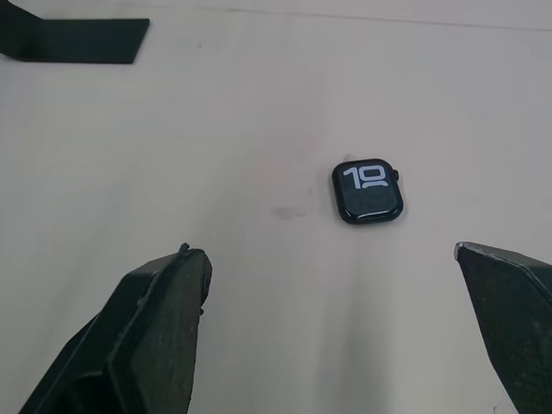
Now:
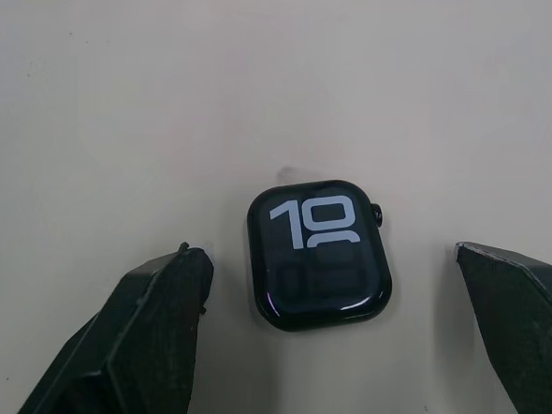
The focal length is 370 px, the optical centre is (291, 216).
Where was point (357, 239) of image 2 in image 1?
[386, 184]
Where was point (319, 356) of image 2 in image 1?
[368, 237]
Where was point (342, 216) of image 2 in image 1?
[379, 174]
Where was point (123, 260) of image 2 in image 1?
[269, 195]
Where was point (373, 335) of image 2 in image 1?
[394, 229]
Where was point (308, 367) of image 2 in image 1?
[362, 241]
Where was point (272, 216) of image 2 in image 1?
[344, 174]
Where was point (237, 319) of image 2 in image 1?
[328, 221]
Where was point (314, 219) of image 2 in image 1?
[365, 176]
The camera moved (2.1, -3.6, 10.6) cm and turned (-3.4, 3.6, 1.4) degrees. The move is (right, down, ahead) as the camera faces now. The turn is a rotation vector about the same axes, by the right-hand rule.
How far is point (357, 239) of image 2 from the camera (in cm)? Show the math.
In image 1: (386, 184)
Lens distortion: small
Corrected for the turn = (386, 184) rotated by (3.4, -3.6, -1.4) degrees = (361, 160)
Parallax in y = 160 - 239 = -79 px
Pixels from centre = 160 - 216 = -56 px
Depth = (focal length * move down - pixels from centre * move ahead) / parallax = (370 * (-3.6) - (-56) * 10.6) / (-79) = (-1332 - (-593.6)) / (-79) = -738.4 / (-79) = 9.3 cm
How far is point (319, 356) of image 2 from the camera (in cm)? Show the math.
In image 1: (368, 237)
Lens distortion: small
Corrected for the turn = (368, 237) rotated by (3.4, -3.6, -1.4) degrees = (344, 213)
Parallax in y = 213 - 356 = -143 px
Pixels from centre = 213 - 216 = -3 px
Depth = (focal length * move down - pixels from centre * move ahead) / parallax = (370 * (-3.6) - (-3) * 10.6) / (-143) = (-1332 - (-31.8)) / (-143) = -1300.2 / (-143) = 9.1 cm
